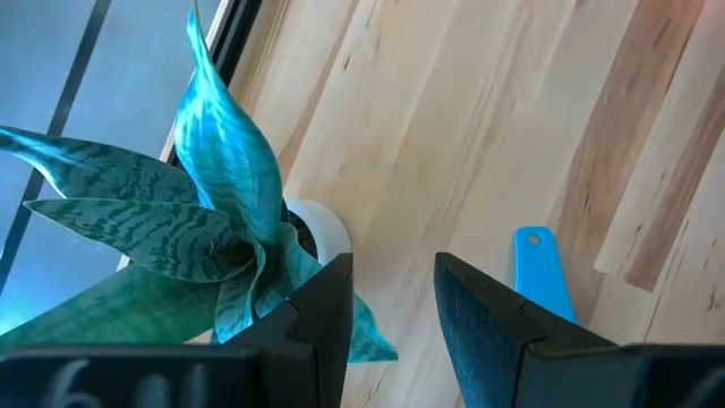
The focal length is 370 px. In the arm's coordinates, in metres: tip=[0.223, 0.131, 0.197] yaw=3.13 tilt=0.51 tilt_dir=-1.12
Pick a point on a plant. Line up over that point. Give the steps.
Plant: pixel (220, 264)
Going straight down, the gripper lands at: (437, 254)
Gap right in the picture: about -0.117 m
Gap up in the picture: about -0.003 m
Picture right, in the arm's axes = (cos(yaw), sin(yaw)) = (cos(3.13), sin(3.13)) = (-1.000, 0.012)
Picture up, in the arm's axes = (-sin(yaw), cos(yaw)) = (-0.012, -1.000)
Move = gap right * picture right + gap up * picture up = -0.117 * (-1.000, 0.012) + (-0.003) * (-0.012, -1.000) = (0.117, 0.002) m
New position = tip + move = (0.223, 0.131) + (0.117, 0.002) = (0.340, 0.133) m
Distance to move = sqrt(0.117^2 + 0.002^2) = 0.117 m
Lined up before the move (within 0.02 m)? 0.117 >= 0.02, so no
